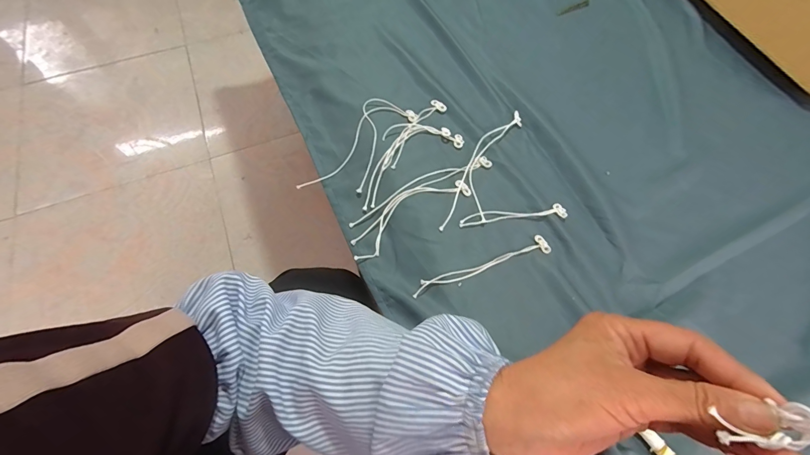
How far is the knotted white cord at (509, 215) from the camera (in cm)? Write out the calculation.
Edges: (459, 220), (567, 211)
Physical size ~ 12.9 cm
Size in the image = sqrt((567 - 459)**2 + (220 - 211)**2) = 108 px
Focal length ~ 360 px
Depth = focal length * physical size / size in the image = 360 * 12.9 / 108 = 43.0 cm
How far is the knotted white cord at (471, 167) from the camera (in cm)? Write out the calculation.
Edges: (517, 110), (439, 230)
Physical size ~ 18.2 cm
Size in the image = sqrt((517 - 439)**2 + (230 - 110)**2) = 143 px
Depth = focal length * physical size / size in the image = 360 * 18.2 / 143 = 45.8 cm
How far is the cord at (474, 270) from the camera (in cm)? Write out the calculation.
Edges: (412, 296), (550, 246)
Physical size ~ 16.2 cm
Size in the image = sqrt((550 - 412)**2 + (296 - 246)**2) = 147 px
Depth = focal length * physical size / size in the image = 360 * 16.2 / 147 = 39.7 cm
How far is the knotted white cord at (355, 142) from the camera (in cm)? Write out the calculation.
Edges: (297, 189), (396, 105)
Physical size ~ 16.7 cm
Size in the image = sqrt((396 - 297)**2 + (189 - 105)**2) = 130 px
Depth = focal length * physical size / size in the image = 360 * 16.7 / 130 = 46.2 cm
